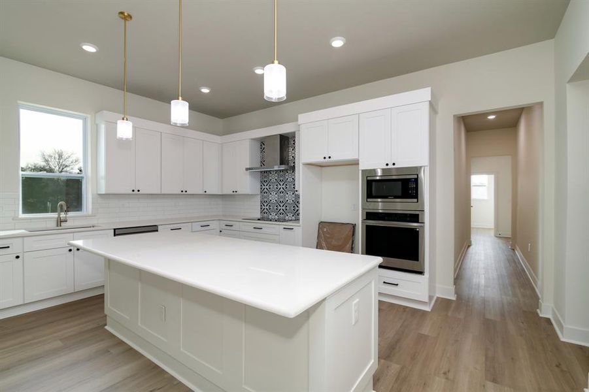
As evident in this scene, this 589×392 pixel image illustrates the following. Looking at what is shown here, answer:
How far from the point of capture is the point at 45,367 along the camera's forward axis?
211 cm

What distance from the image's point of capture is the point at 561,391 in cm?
182

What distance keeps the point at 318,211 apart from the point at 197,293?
281cm

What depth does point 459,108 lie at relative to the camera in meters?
3.35

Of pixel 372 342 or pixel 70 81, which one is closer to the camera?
pixel 372 342

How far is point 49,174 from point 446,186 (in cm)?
516

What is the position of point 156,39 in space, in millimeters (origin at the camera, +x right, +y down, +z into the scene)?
(-1429, -1622, 2840)

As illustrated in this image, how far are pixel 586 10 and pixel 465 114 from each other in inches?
58.0

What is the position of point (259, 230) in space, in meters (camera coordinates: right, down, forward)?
(-0.57, 0.56, 4.42)

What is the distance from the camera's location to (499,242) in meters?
7.56

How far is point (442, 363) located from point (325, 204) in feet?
8.70

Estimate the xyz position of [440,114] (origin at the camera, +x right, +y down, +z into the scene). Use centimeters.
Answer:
(185, -103, 346)

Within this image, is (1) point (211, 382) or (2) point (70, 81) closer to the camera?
(1) point (211, 382)

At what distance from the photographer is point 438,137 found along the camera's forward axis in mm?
3482

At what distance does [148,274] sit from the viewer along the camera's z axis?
6.95 ft

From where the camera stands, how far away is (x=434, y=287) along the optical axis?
11.2 ft

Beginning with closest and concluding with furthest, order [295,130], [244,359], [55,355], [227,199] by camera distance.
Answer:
1. [244,359]
2. [55,355]
3. [295,130]
4. [227,199]

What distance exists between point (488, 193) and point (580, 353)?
10279mm

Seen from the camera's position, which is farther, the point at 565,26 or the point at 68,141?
the point at 68,141

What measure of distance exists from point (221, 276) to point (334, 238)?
289 cm

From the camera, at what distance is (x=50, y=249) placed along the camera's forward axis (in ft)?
10.4

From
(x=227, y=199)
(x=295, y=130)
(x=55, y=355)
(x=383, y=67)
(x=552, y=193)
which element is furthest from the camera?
(x=227, y=199)

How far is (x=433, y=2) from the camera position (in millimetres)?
2289
